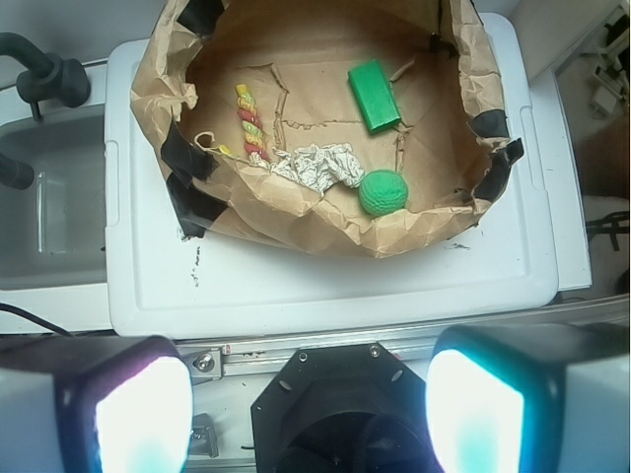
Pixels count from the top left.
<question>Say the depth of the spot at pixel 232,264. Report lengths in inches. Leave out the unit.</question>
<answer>11.4</answer>
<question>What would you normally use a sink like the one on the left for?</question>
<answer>Washing things with water</answer>
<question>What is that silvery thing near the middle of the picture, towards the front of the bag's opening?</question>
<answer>It looks like a crumpled piece of foil.</answer>
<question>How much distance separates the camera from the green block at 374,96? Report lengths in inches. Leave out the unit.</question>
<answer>11.5</answer>
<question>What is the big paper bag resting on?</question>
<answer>A white plastic lid or board</answer>
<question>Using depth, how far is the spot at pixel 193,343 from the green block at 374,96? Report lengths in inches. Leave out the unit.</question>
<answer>10.9</answer>
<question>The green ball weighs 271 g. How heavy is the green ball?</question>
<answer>271 g</answer>
